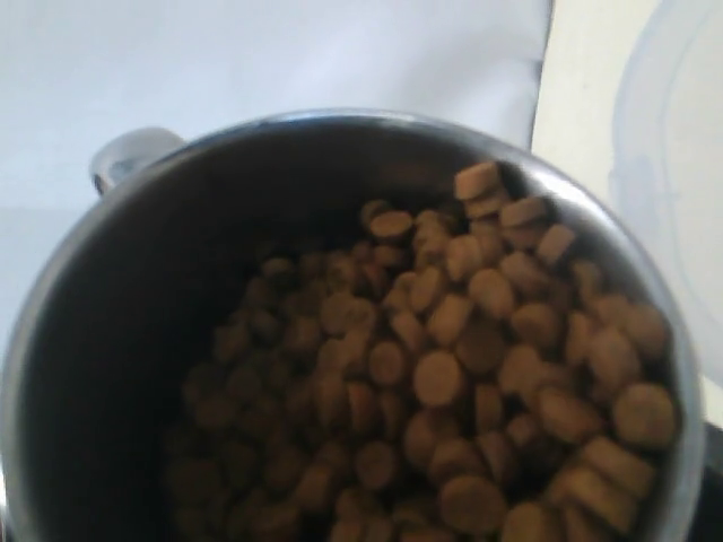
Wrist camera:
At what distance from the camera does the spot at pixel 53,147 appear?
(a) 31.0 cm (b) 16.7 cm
a
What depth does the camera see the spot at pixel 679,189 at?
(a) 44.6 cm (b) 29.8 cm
b
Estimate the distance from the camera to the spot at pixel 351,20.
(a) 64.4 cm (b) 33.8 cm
b
